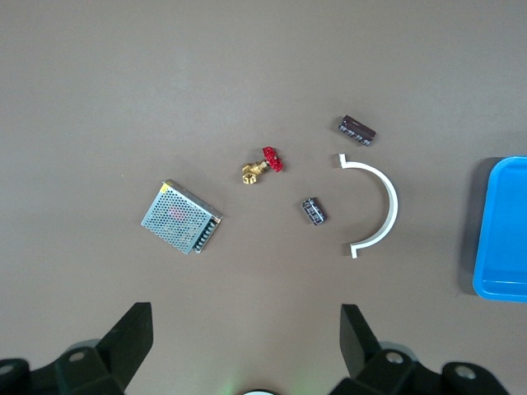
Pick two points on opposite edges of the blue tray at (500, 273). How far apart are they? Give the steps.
True size ≈ 25.2 cm
Edges: (499, 162), (499, 299)
Size in pixels = 299 - 162 = 137 px
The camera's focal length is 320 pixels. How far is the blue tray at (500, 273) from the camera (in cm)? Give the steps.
Depth = focal length · true size / size in pixels = 320 · 25.2 / 137 = 58.9 cm
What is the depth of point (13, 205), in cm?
67.2
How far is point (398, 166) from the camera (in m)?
0.583
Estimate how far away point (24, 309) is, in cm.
71.8
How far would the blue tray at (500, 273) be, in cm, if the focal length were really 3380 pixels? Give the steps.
Depth = focal length · true size / size in pixels = 3380 · 25.2 / 137 = 621.7 cm
